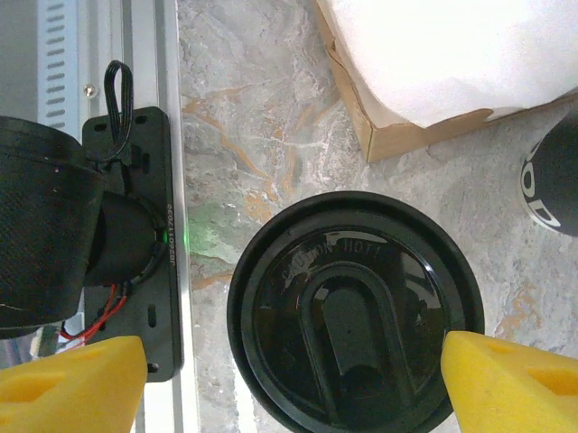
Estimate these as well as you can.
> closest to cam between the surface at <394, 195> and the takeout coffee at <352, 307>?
The takeout coffee at <352, 307>.
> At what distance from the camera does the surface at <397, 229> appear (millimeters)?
115mm.
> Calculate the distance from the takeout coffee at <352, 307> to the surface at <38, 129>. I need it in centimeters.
14.2cm.
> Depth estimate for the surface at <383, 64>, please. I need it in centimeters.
20.2cm.
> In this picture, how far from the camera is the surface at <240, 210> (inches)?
9.9in.
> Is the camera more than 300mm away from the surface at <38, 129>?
No.
